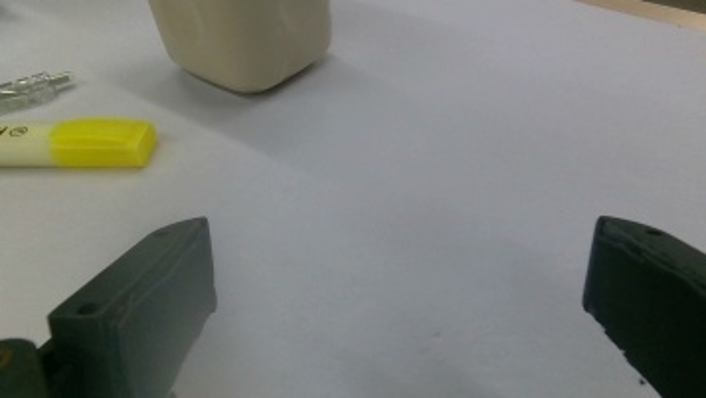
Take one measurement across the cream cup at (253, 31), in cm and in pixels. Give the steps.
Actual span ≈ 9.5 cm
Opposite edges: (159, 31), (331, 31)
Span in pixels = 331 − 159 = 172 px
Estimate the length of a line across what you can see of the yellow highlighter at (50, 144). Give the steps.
Actual span ≈ 2.0 cm
Opposite edges: (50, 123), (50, 165)
Span in pixels = 165 − 123 = 42 px
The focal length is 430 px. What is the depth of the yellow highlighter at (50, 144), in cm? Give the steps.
Depth = focal length × actual span / span in pixels = 430 × 2.0 / 42 = 20.5 cm
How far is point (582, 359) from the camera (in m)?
0.135
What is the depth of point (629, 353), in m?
0.083
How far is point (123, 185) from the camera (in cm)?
19.1
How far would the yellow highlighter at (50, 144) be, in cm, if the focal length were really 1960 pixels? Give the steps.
Depth = focal length × actual span / span in pixels = 1960 × 2.0 / 42 = 93.3 cm
